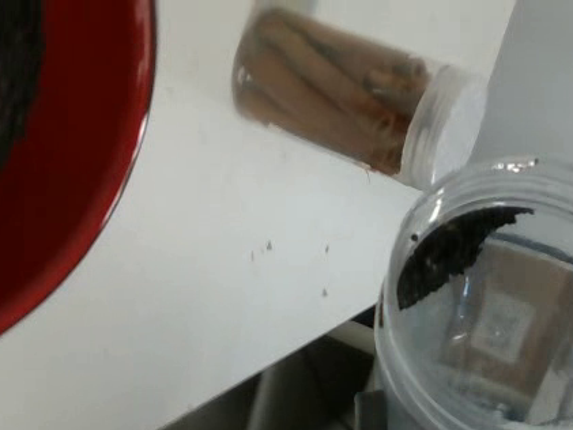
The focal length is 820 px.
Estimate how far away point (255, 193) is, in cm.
49.9
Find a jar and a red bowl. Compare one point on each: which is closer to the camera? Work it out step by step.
Jar: at (398, 112), depth ≈ 40.0 cm
Red bowl: at (33, 218), depth ≈ 27.6 cm
Compare the depths: 27.6 < 40.0
Closer to the camera: red bowl
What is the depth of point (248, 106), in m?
0.436
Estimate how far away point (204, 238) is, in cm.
46.8
